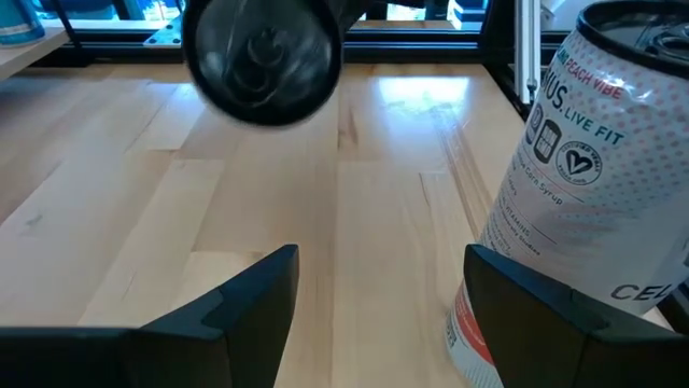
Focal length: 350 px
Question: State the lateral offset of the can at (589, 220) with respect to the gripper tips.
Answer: right by 2.0in

